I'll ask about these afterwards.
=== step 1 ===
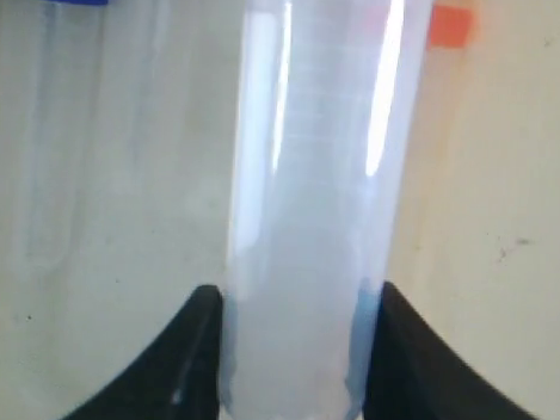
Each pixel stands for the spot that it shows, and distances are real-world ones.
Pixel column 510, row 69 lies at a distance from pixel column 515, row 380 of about 13.4 centimeters.
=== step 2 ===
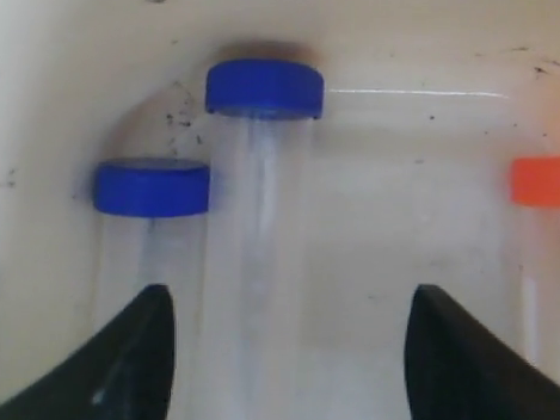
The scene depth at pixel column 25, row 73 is 13.4 centimeters.
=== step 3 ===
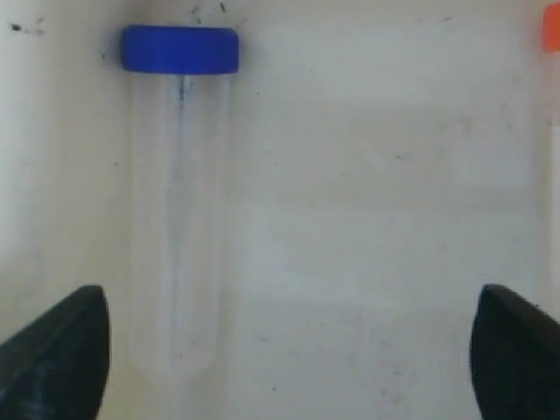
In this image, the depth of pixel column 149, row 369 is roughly 21.2 centimeters.
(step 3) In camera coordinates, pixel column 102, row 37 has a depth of 17.0 centimeters.
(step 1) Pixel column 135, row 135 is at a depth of 21.8 centimeters.
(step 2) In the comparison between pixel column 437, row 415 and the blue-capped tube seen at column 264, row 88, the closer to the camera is pixel column 437, row 415.
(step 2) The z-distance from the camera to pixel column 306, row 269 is 19.1 centimeters.
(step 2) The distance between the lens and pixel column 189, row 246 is 19.4 centimeters.
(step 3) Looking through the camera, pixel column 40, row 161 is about 15.2 centimeters away.
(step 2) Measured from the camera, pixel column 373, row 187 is 18.7 centimeters away.
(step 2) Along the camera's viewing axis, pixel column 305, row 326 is 19.2 centimeters out.
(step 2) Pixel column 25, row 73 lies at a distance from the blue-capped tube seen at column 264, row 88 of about 5.7 centimeters.
